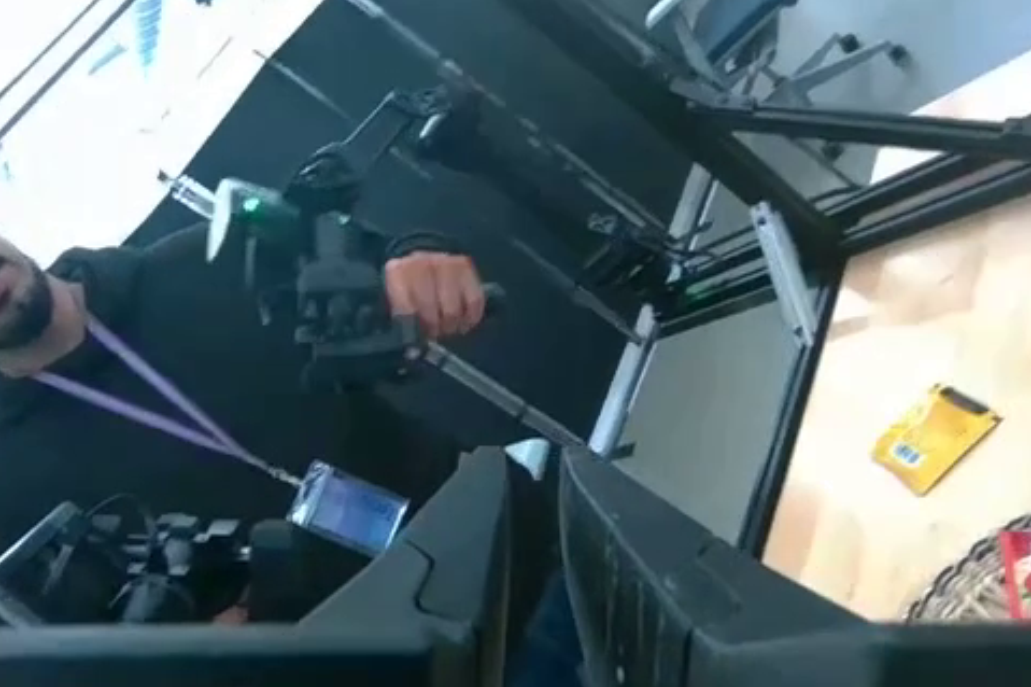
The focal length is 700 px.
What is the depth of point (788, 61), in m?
3.045
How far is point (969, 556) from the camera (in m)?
0.447
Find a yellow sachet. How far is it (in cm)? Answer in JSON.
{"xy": [948, 423], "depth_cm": 51.3}
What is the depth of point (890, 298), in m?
0.641
